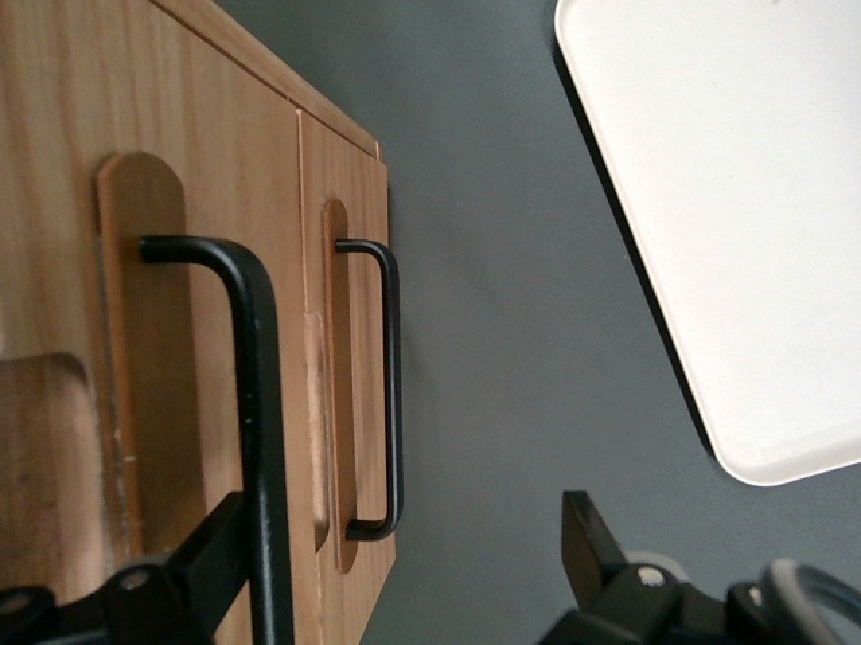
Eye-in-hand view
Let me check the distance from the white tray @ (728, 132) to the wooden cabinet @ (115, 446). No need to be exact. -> 39 cm.
